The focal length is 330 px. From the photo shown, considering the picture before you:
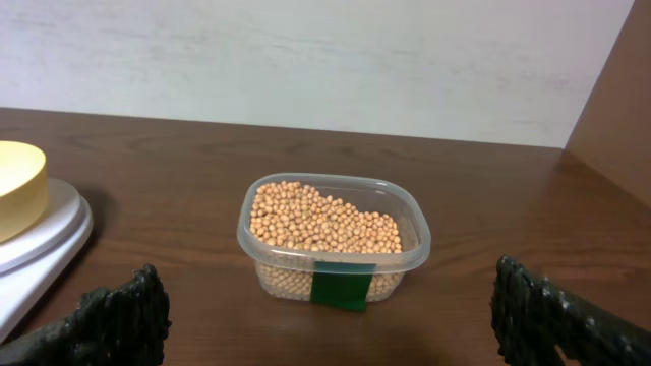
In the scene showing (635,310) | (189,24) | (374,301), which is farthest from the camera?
(189,24)

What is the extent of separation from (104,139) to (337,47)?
1.317 ft

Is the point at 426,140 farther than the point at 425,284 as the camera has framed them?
Yes

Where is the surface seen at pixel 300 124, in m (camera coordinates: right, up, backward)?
(-0.041, 0.106, -0.617)

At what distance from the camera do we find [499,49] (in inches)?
22.65

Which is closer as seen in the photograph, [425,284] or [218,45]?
[425,284]

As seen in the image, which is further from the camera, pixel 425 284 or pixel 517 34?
pixel 517 34

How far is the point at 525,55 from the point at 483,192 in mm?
287

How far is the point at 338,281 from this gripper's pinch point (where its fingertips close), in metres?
0.175

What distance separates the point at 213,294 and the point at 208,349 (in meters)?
0.051

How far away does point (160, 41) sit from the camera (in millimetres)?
526

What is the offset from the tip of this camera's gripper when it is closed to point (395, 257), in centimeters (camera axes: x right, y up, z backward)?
(5.5, -2.3, -15.3)

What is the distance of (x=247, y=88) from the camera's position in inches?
22.67

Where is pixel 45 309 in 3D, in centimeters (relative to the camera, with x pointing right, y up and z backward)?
(-22.1, -10.2, -26.0)

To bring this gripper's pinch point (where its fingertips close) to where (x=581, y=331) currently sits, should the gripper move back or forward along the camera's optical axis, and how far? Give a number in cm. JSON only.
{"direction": "back", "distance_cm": 3.2}

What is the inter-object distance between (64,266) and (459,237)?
0.403 m

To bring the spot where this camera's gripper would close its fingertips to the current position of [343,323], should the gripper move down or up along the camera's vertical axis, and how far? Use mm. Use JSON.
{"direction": "down", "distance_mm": 85}

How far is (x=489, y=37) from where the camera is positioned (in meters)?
0.563

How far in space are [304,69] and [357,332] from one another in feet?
1.436

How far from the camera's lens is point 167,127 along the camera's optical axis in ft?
1.869

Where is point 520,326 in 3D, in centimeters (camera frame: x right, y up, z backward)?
(4.6, -3.4, -7.6)

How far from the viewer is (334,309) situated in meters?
0.288

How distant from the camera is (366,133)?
636 millimetres

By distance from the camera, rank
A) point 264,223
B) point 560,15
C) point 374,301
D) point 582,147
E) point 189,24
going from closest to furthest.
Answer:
1. point 264,223
2. point 374,301
3. point 189,24
4. point 560,15
5. point 582,147

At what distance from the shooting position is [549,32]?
1.861ft

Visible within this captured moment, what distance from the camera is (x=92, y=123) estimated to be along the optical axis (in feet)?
1.829

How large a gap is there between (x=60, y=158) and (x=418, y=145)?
0.564m
